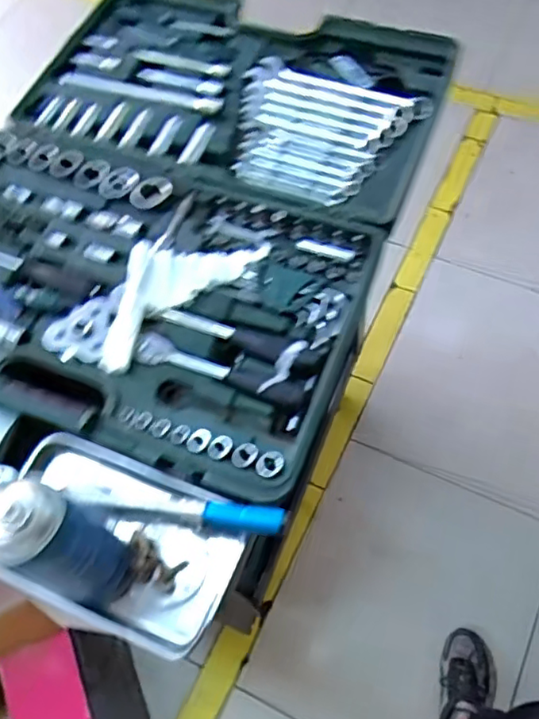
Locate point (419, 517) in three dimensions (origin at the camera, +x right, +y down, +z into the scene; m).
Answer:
(0.356, 0.376, 1.393)

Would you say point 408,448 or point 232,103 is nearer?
point 232,103

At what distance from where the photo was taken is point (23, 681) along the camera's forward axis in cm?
100.4

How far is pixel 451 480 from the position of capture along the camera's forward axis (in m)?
1.429

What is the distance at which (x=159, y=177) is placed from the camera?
732mm

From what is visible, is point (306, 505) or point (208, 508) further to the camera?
point (306, 505)

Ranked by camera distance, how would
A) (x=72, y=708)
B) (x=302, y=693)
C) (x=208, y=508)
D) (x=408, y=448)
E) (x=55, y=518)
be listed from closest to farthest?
(x=55, y=518)
(x=208, y=508)
(x=72, y=708)
(x=302, y=693)
(x=408, y=448)

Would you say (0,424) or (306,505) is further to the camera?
(306,505)

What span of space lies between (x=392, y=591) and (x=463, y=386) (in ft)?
1.798

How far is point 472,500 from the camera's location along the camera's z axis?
1400 millimetres

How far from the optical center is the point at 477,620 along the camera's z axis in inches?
51.26

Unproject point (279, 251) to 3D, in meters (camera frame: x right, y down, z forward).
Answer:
(0.012, -0.123, 0.689)

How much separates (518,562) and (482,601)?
0.420 ft

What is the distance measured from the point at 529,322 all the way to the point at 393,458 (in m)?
0.523

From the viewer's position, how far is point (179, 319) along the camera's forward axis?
654 millimetres

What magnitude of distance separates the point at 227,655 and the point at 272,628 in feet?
0.366

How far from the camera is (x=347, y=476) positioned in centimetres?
143.8

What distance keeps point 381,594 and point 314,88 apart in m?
1.068

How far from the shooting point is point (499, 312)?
5.211 ft

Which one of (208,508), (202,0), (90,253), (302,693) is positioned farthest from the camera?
(302,693)

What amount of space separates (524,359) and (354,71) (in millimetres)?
978

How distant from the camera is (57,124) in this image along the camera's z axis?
775 millimetres

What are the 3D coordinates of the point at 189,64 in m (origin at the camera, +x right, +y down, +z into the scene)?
(-0.103, -0.382, 0.795)
